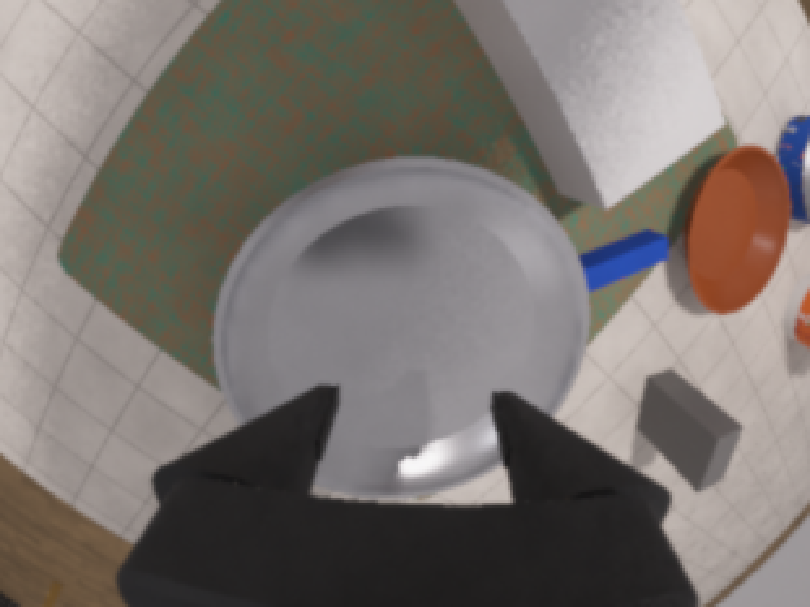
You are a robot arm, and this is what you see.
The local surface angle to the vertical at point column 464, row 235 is 90°.
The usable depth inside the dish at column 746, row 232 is 0.8 in.
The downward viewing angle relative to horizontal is 66°.
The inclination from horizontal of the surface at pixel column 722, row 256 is 0°.
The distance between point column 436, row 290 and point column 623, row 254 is 4.0 in.
